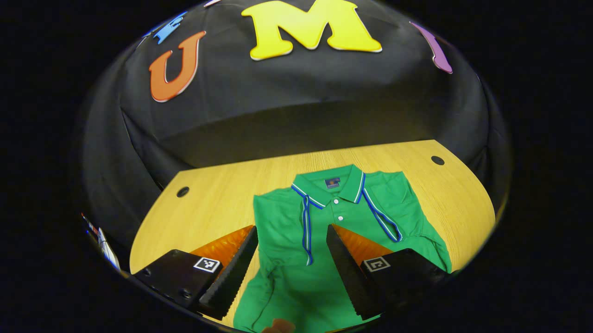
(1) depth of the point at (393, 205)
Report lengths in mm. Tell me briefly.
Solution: From the viewpoint of this photo, the point at (393, 205) is 217 millimeters away.
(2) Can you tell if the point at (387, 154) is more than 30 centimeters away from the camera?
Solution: Yes
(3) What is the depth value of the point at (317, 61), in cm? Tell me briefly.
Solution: Along the camera's viewing axis, the point at (317, 61) is 24.3 centimeters out.
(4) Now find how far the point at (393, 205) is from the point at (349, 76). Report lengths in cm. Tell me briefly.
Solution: Going straight from the point at (349, 76) to the point at (393, 205) covers 32.0 centimeters.
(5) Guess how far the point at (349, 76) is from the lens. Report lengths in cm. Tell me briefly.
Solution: The point at (349, 76) lies at roughly 25.6 centimeters from the camera.
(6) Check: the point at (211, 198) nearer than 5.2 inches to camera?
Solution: No
